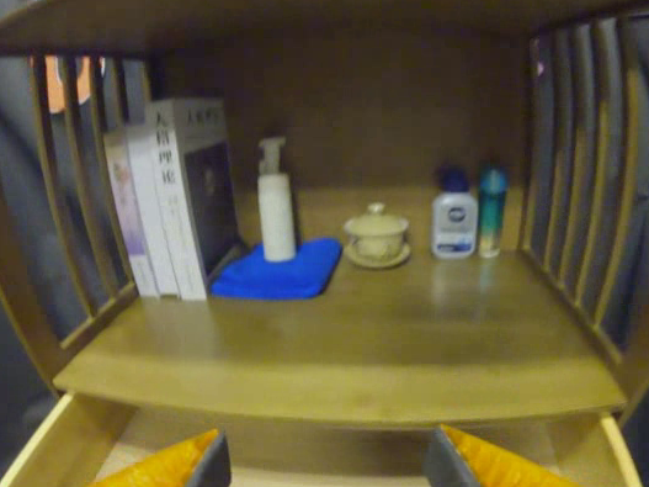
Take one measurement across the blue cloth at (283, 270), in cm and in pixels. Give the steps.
Actual size ~ 14.8 cm
Edges: (218, 277), (334, 266)
Apparent size = sqrt((334 - 218)**2 + (277 - 266)**2) = 117 px
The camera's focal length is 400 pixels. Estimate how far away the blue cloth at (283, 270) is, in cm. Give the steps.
Distance = focal length * actual size / apparent size = 400 * 14.8 / 117 = 50.6 cm
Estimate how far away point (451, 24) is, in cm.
36.8
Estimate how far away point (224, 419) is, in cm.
29.2
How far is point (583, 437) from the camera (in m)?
0.27
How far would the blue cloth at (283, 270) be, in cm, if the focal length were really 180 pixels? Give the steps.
Distance = focal length * actual size / apparent size = 180 * 14.8 / 117 = 22.8 cm
